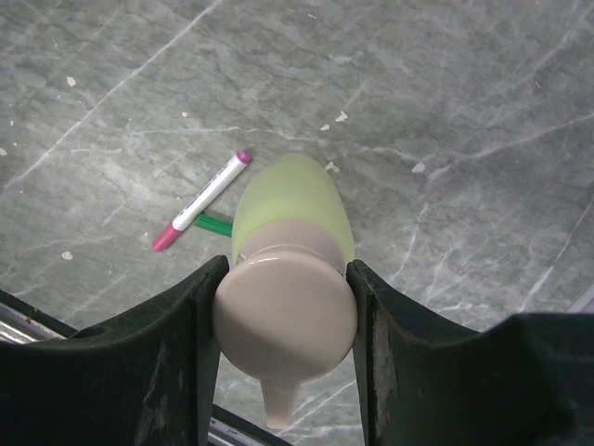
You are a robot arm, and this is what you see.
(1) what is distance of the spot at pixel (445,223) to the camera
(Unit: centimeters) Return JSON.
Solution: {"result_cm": 32.0}
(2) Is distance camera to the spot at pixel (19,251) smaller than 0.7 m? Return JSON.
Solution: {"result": true}
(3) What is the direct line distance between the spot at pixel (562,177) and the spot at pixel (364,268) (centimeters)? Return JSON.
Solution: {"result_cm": 26.5}
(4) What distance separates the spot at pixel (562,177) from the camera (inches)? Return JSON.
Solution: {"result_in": 12.0}
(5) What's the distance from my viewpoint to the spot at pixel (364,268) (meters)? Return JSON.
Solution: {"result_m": 0.134}
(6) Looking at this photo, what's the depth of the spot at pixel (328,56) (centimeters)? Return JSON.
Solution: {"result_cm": 28.6}
